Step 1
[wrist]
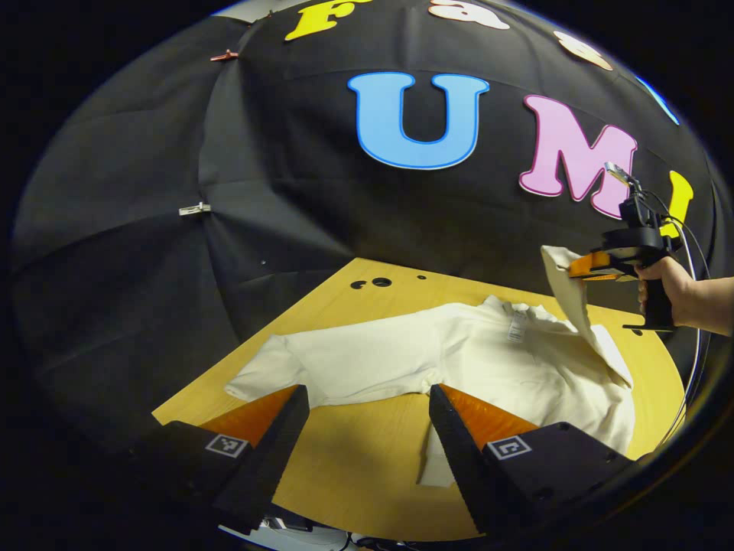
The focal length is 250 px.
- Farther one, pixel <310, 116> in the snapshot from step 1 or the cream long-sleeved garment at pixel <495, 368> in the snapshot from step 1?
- From the camera's viewpoint, the farther of pixel <310, 116> in the snapshot from step 1 and the cream long-sleeved garment at pixel <495, 368> in the snapshot from step 1 is pixel <310, 116> in the snapshot from step 1.
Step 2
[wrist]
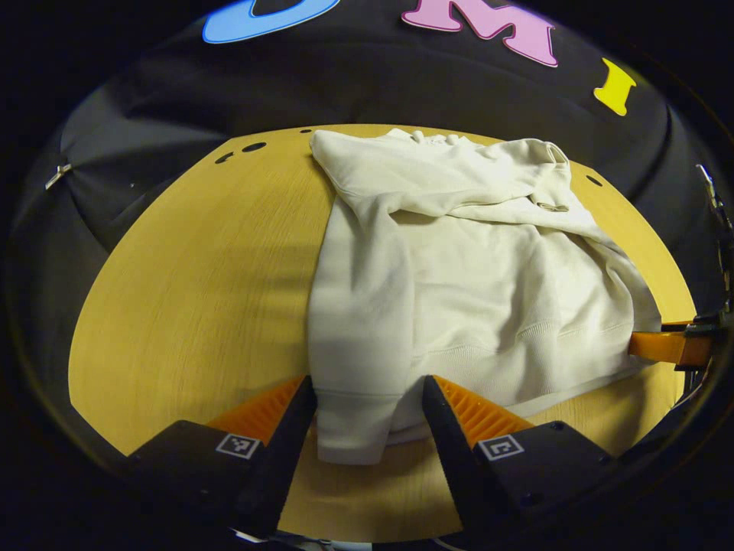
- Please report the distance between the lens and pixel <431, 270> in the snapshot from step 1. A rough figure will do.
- Pixel <431, 270> in the snapshot from step 1 lies at roughly 0.72m from the camera.
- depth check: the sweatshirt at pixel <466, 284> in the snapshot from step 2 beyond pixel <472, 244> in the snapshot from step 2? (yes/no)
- no
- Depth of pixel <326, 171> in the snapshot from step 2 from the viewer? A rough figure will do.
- Pixel <326, 171> in the snapshot from step 2 has a depth from the camera of 0.29m.
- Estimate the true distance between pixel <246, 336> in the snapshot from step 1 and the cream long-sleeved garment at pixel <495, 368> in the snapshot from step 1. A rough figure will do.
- As the crow flies, pixel <246, 336> in the snapshot from step 1 to the cream long-sleeved garment at pixel <495, 368> in the snapshot from step 1 is 0.73m.
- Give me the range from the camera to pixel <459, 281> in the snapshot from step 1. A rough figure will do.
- The camera sees pixel <459, 281> in the snapshot from step 1 at a depth of 0.68m.
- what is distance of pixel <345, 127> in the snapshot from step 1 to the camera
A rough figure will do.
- From where the picture was taken, pixel <345, 127> in the snapshot from step 1 is about 0.52m away.
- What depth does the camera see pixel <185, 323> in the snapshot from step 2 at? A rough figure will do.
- The distance between the lens and pixel <185, 323> in the snapshot from step 2 is 0.16m.
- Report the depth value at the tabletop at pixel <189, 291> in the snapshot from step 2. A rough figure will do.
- From where the picture was taken, the tabletop at pixel <189, 291> in the snapshot from step 2 is about 0.18m away.
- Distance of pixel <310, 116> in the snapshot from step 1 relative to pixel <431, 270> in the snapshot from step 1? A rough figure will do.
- Measured in 3D, the distance from pixel <431, 270> in the snapshot from step 1 to pixel <310, 116> in the snapshot from step 1 is 0.62m.
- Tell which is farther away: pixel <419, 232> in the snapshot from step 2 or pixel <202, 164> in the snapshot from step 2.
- Between pixel <419, 232> in the snapshot from step 2 and pixel <202, 164> in the snapshot from step 2, the more distant from the lens is pixel <202, 164> in the snapshot from step 2.
